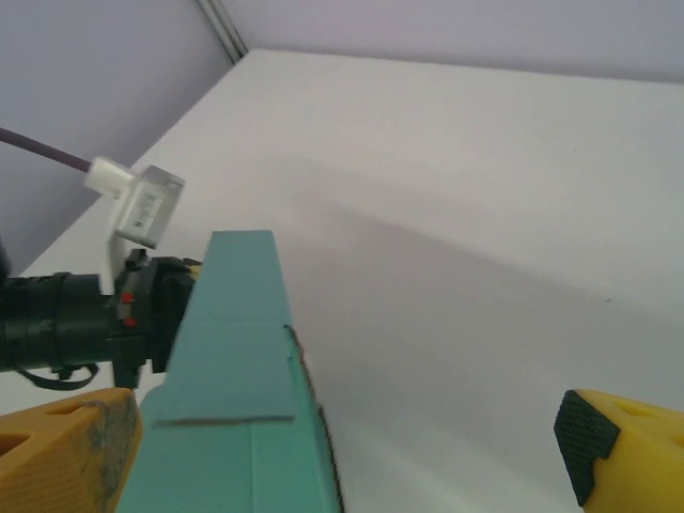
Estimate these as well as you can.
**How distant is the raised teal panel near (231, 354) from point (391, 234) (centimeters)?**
Approximately 25.5 centimeters.

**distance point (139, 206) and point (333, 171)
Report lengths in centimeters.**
Approximately 28.2 centimeters.

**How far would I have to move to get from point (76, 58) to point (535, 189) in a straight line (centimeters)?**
Approximately 63.5 centimeters.

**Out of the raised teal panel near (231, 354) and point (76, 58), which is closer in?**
The raised teal panel near (231, 354).

